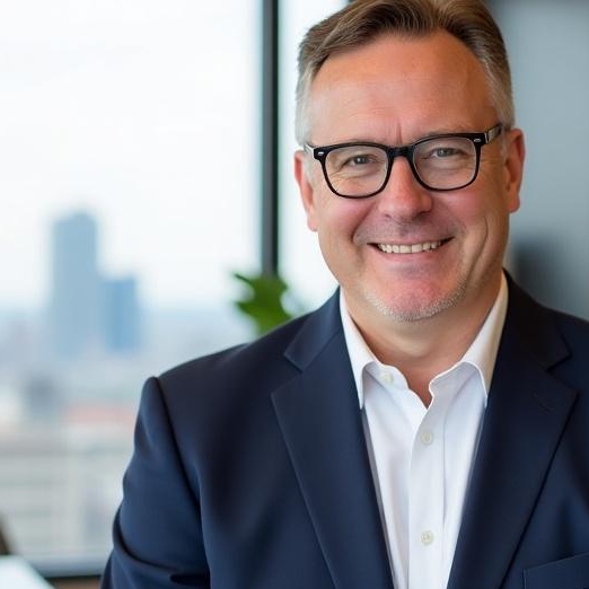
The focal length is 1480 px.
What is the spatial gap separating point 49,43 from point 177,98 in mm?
553

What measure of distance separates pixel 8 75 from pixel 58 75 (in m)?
0.19

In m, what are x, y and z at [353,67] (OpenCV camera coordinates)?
(0.06, -0.24, 1.60)

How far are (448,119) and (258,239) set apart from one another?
4.74m

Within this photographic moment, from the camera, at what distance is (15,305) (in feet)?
19.9

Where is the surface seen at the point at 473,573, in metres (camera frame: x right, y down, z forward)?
(0.19, 0.29, 1.54)

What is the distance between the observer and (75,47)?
615cm

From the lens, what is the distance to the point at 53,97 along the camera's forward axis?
6128 millimetres

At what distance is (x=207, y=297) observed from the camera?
626 centimetres

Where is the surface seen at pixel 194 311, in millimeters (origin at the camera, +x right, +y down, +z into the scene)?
(-416, 75, 6247)

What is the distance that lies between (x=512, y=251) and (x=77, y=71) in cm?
191

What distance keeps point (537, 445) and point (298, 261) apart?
4.74 metres

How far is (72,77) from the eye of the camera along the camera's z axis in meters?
6.14

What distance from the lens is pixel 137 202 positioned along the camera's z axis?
6.20 metres

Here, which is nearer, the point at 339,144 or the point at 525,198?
the point at 339,144

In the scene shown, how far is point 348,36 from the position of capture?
1605 millimetres

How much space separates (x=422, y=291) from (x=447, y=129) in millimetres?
175

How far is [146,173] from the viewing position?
6.21m

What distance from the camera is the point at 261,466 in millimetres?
1637

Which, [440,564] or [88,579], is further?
[88,579]

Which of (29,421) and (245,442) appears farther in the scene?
(29,421)
